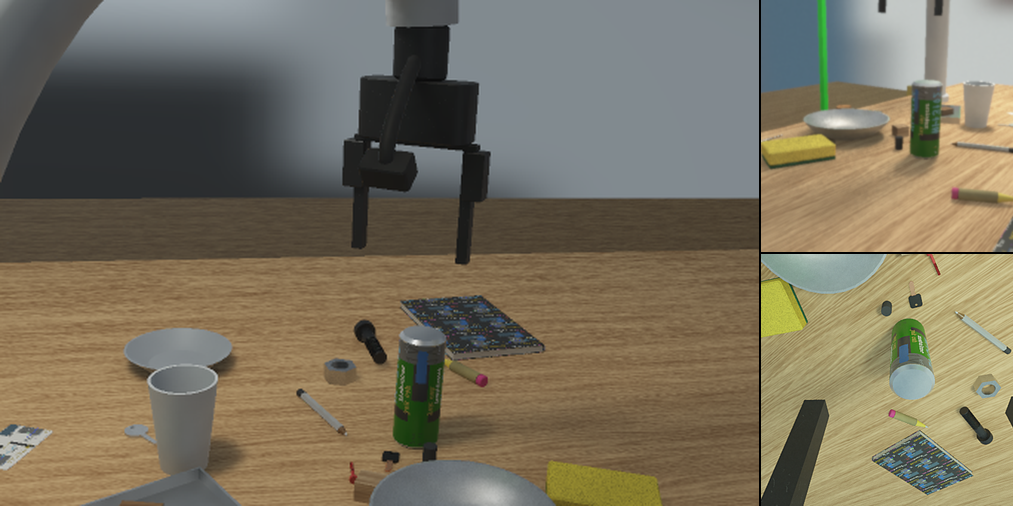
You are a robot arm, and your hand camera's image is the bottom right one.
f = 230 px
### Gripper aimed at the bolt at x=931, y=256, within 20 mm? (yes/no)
No.

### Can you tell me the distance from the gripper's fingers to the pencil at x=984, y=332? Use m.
Approximately 0.278 m.

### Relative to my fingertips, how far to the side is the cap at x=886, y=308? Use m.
0.022 m left.

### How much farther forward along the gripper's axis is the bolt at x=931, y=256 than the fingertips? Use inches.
Approximately 9.5 in.

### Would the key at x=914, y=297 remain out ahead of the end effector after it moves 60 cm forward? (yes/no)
No.

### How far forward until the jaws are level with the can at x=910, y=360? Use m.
Approximately 0.122 m.

